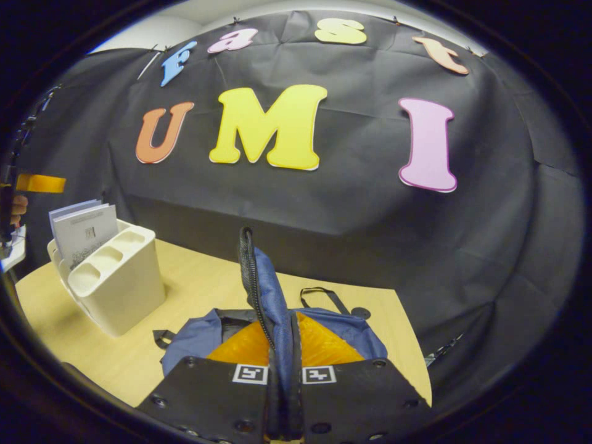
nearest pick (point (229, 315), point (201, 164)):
point (229, 315)
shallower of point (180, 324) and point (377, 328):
point (180, 324)
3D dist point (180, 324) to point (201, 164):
54.6 cm
